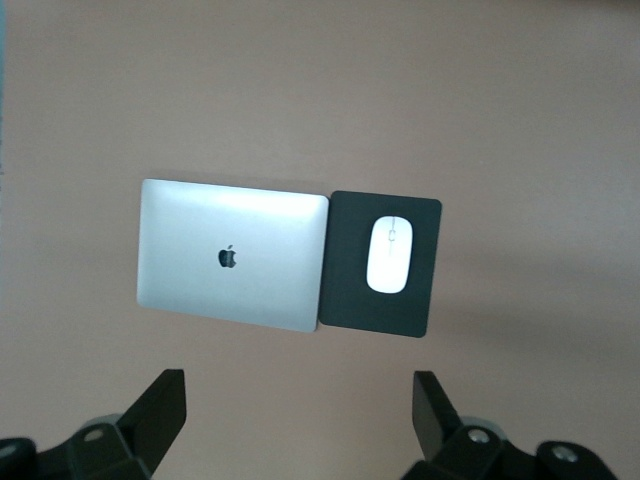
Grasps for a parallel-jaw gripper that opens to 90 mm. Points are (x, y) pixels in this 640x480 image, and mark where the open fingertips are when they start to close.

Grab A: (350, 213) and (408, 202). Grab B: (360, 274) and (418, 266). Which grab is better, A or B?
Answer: B

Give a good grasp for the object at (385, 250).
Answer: [[362, 253], [416, 255]]

